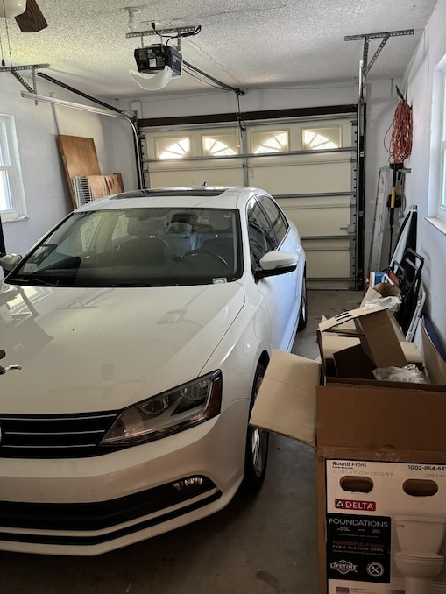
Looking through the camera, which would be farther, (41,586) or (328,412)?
(41,586)

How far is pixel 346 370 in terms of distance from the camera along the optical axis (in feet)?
6.39

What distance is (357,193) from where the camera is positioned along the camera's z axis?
20.8 feet

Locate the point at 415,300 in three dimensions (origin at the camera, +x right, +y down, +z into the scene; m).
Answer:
(1.54, 0.02, 3.66)

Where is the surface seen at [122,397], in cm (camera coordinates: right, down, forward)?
(-35, 35, 164)

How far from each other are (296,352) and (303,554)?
2.11 m

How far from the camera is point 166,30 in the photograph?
3757 millimetres

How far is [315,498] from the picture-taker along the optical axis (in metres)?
2.28

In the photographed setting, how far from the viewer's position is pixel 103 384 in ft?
5.55

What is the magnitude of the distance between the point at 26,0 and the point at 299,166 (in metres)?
4.76

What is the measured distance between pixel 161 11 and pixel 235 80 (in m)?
2.67

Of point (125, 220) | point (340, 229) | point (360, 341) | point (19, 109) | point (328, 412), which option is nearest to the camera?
point (328, 412)

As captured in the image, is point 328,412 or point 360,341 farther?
point 360,341

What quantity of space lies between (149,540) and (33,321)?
109 cm

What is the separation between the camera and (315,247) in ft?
21.8

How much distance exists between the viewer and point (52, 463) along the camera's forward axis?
1605mm

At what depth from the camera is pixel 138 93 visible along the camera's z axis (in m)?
6.61

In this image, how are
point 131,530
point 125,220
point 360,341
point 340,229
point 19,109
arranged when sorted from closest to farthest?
1. point 131,530
2. point 360,341
3. point 125,220
4. point 19,109
5. point 340,229

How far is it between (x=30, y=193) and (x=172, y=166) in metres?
2.17

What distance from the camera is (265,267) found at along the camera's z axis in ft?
8.52

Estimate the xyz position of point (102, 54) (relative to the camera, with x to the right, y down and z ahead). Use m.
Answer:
(-1.16, -2.35, 4.51)

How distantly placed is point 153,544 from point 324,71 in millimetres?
5388

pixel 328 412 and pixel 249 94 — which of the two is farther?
pixel 249 94
